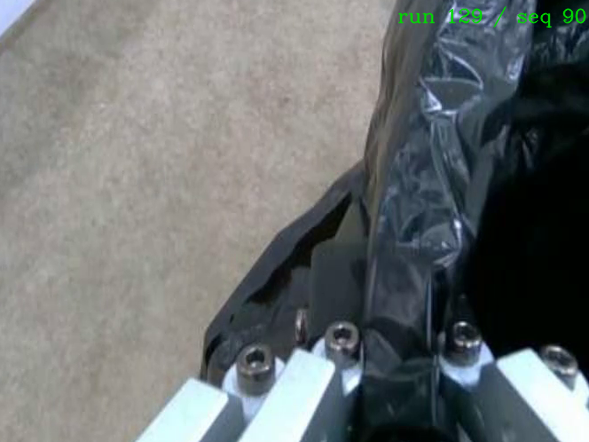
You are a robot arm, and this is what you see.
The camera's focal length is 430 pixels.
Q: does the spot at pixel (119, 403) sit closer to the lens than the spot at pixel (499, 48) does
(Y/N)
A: N.
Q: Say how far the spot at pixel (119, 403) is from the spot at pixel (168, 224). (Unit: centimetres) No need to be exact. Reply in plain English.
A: I get 16 cm.
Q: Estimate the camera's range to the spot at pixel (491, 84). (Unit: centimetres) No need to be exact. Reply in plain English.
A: I'd say 11 cm.
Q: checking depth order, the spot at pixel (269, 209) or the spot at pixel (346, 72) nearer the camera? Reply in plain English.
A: The spot at pixel (269, 209) is nearer the lens.
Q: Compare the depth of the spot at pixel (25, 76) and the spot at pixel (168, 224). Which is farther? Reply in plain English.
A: The spot at pixel (25, 76) is more distant.
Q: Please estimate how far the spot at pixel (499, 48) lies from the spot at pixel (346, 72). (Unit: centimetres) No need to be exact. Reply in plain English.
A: roughly 54 cm
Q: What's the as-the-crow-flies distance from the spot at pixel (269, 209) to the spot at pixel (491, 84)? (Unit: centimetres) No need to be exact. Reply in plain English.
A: My estimate is 44 cm.
